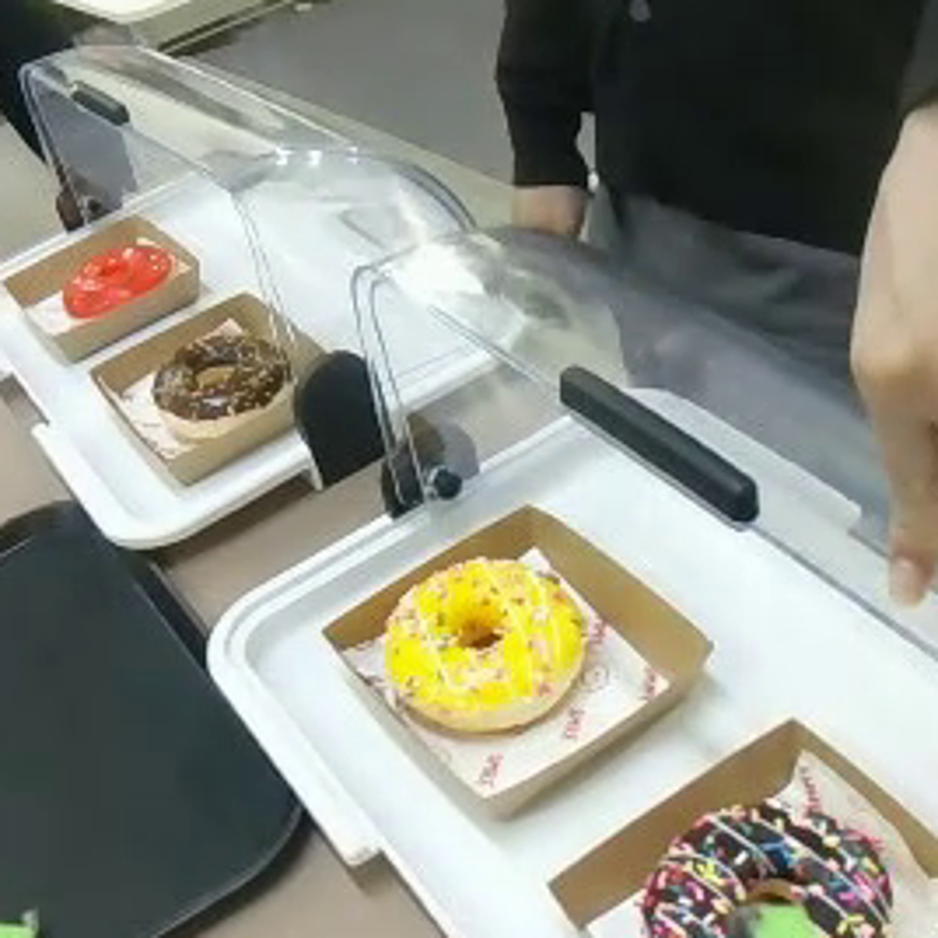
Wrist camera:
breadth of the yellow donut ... 9.2 cm
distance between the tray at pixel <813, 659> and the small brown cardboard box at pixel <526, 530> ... 16.0 cm
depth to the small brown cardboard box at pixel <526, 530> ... 63.7 cm
